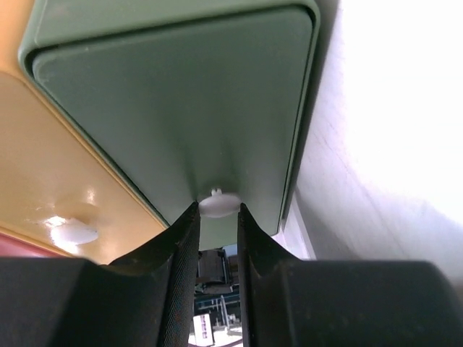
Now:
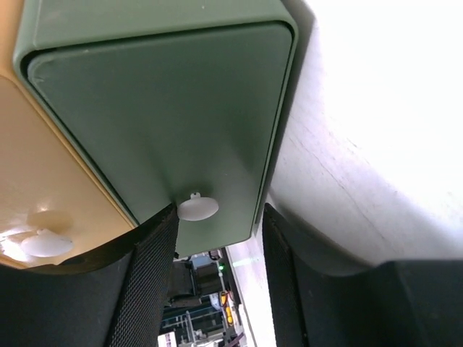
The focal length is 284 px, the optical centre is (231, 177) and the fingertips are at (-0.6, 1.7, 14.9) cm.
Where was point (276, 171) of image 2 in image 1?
[301, 169]
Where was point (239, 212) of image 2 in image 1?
[266, 208]
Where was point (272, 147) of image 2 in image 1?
[296, 142]
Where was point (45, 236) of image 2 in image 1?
[72, 224]
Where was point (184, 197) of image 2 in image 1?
[206, 194]
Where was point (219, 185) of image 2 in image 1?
[244, 181]
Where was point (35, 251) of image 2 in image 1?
[63, 239]
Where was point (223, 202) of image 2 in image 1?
[248, 197]
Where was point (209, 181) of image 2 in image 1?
[233, 176]
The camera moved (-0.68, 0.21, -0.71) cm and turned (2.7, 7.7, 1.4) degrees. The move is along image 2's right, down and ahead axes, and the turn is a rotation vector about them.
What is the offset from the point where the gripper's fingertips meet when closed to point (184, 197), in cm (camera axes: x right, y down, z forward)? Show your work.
Same point in image 1: (206, 194)
Lens distortion: small
With the camera's turn undone = (206, 194) rotated by (-2.7, -7.7, -1.4) degrees = (167, 209)
Parallax in x = 167 − 184 = -17 px
Pixels from centre = 167 − 231 = -64 px
Depth = (focal length × move right − pixels from centre × move ahead) / parallax = (284 × (-0.68) − (-64) × (-0.71)) / (-17) = (-193.12 − 45.44) / (-17) = -238.56 / (-17) = 14.0 cm
Right of the camera = (x − centre x) × depth / focal length = (184 − 231) × 14.0 / 284 = -2.3 cm
Down from the camera = (y − centre y) × depth / focal length = (197 − 177) × 14.0 / 284 = 1.0 cm
From the fingertips = (right, down, depth) − fingertips = (-2.3, 1.0, 14.0) − (-0.6, 1.7, 14.9) = (-1.7, -0.7, -0.9) cm
Is that point where the fingertips would close? maybe
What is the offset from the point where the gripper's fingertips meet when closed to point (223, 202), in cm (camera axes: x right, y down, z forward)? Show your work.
Same point in image 1: (248, 197)
Lens distortion: small
With the camera's turn undone = (248, 197) rotated by (-2.7, -7.7, -1.4) degrees = (210, 211)
Parallax in x = 210 − 223 = -13 px
Pixels from centre = 210 − 231 = -21 px
Depth = (focal length × move right − pixels from centre × move ahead) / parallax = (284 × (-0.68) − (-21) × (-0.71)) / (-13) = (-193.12 − 14.91) / (-13) = -208.03 / (-13) = 16.0 cm
Right of the camera = (x − centre x) × depth / focal length = (223 − 231) × 16.0 / 284 = -0.5 cm
Down from the camera = (y − centre y) × depth / focal length = (202 − 177) × 16.0 / 284 = 1.4 cm
From the fingertips = (right, down, depth) − fingertips = (-0.5, 1.4, 16.0) − (-0.6, 1.7, 14.9) = (0.1, -0.3, 1.1) cm
Is that point where the fingertips would close? maybe
